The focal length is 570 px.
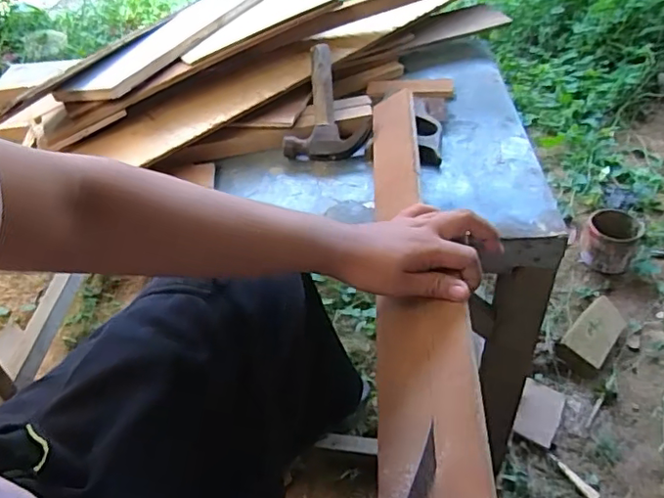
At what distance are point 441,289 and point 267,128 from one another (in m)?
0.38

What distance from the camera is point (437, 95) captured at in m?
0.87

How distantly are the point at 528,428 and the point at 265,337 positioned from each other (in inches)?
28.07

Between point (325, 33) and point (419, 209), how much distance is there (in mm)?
432

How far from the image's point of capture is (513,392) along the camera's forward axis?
93.3 cm

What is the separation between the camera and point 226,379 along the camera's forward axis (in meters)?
0.53

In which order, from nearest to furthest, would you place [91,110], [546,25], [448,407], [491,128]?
[448,407]
[91,110]
[491,128]
[546,25]

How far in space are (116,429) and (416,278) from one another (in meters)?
0.29

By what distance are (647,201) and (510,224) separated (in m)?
0.94

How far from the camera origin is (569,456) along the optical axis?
107.3cm

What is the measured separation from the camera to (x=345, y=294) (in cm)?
129.1

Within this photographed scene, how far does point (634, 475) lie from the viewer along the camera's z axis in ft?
3.44

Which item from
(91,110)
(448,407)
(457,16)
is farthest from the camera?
(457,16)

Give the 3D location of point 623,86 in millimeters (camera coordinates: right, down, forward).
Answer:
(817, -466, 1657)

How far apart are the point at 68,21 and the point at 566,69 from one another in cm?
197.2

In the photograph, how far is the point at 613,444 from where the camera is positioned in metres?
1.08

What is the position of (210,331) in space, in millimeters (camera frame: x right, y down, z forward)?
(-118, 77, 545)

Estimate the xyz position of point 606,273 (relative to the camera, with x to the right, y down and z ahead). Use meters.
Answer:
(0.592, 0.046, 1.320)

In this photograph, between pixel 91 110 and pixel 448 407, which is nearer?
pixel 448 407

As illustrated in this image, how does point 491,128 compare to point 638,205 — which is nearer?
point 491,128

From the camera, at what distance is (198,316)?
550mm

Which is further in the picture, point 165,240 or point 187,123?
point 187,123

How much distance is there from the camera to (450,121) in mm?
839
